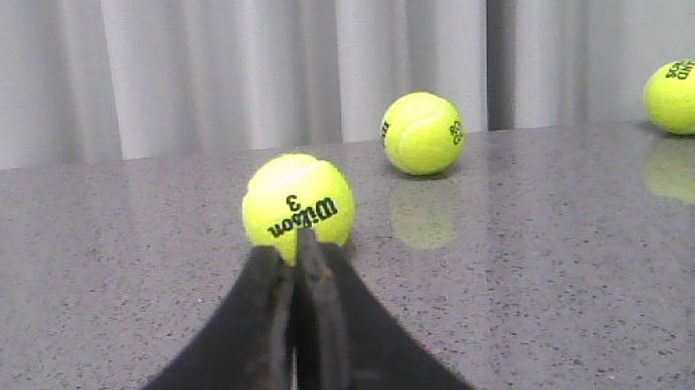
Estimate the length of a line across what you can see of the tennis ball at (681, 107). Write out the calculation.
Real span ≈ 6.1 cm
Edge pixels: (681, 62), (681, 133)
Span in the image = 133 - 62 = 71 px
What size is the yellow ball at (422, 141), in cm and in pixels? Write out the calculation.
Real span ≈ 6.7 cm
Edge pixels: (422, 92), (422, 174)
Span in the image = 174 - 92 = 82 px
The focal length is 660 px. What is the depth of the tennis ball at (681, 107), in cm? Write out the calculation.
Distance from the camera = focal length × real span / span in the image = 660 × 6.1 / 71 = 56.7 cm
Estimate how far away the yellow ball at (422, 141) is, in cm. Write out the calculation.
Distance from the camera = focal length × real span / span in the image = 660 × 6.7 / 82 = 53.9 cm
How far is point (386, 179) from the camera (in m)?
0.543
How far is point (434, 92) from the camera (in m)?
0.667
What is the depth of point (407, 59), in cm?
67.0
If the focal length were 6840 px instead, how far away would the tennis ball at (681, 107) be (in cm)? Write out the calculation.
Distance from the camera = focal length × real span / span in the image = 6840 × 6.1 / 71 = 587.7 cm
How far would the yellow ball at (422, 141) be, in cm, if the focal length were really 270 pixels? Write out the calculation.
Distance from the camera = focal length × real span / span in the image = 270 × 6.7 / 82 = 22.1 cm
